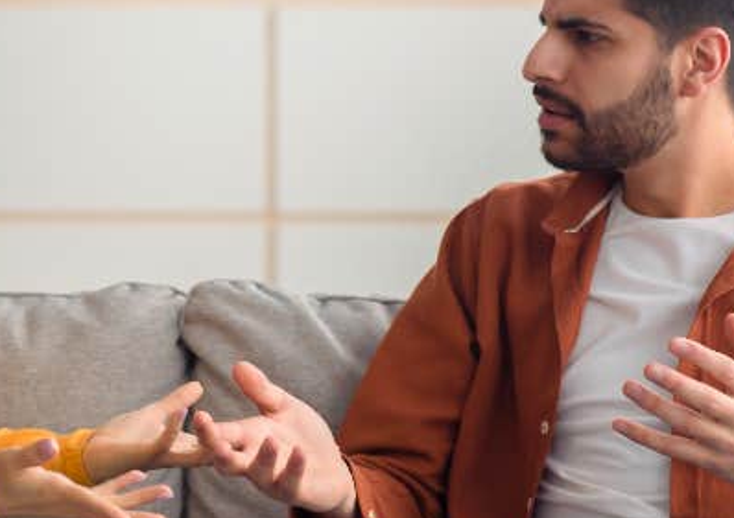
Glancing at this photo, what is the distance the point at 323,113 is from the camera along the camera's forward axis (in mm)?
4728

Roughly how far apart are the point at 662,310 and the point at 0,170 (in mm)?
2867

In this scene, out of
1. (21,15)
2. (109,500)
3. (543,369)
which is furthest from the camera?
(21,15)

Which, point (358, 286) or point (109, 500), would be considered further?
point (358, 286)

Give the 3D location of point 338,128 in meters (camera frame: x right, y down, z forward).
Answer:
(-0.07, -0.31, 4.74)

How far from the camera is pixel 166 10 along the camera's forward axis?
4.70 metres

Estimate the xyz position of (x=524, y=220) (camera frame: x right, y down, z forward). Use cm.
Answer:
(18, -4, 221)

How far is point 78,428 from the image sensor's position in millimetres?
2154

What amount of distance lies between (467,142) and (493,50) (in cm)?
23

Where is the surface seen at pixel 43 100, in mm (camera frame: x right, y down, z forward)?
(-776, -381, 4688)

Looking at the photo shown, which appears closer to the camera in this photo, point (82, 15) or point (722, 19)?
point (722, 19)

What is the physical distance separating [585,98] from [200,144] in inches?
103

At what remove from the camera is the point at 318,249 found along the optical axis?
186 inches

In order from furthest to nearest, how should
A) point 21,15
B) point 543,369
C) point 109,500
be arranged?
1. point 21,15
2. point 543,369
3. point 109,500

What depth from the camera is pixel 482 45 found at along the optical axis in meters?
4.74

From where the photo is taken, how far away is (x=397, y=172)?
187 inches

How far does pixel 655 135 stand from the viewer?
84.9 inches

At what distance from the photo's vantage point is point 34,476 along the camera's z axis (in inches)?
66.4

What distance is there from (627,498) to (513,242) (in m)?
0.34

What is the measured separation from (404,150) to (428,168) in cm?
7

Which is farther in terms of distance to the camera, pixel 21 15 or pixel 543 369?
pixel 21 15

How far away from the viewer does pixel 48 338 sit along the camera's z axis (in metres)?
2.21

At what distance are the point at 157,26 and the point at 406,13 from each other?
597mm
